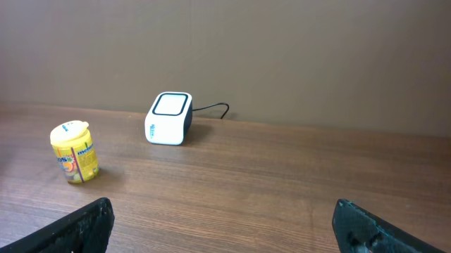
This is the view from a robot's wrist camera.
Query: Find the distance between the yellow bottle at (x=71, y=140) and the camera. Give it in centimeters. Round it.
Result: 36 centimeters
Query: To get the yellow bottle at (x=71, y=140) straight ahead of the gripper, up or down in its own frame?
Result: down
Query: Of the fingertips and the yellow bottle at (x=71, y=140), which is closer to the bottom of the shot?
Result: the fingertips
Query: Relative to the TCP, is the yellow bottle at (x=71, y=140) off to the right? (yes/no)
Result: no
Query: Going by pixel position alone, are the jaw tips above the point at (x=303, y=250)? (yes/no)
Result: yes
